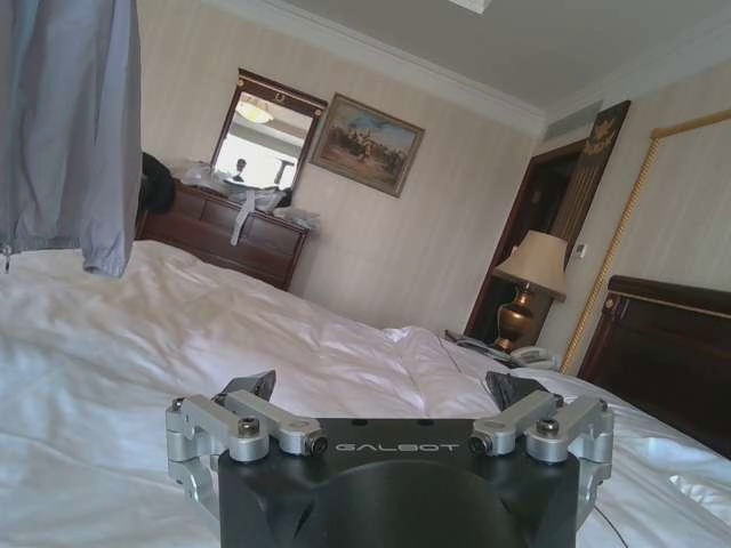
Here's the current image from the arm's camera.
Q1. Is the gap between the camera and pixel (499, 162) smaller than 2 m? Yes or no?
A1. no

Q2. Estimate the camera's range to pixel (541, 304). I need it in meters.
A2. Close to 2.73 m.

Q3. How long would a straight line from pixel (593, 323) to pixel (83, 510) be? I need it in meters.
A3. Around 2.41 m.

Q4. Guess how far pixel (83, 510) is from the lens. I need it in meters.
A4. I'd say 0.41 m.

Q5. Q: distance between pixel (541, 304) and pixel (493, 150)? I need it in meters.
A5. Looks like 1.72 m.

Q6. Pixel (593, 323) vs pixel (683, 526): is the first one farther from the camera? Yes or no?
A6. yes

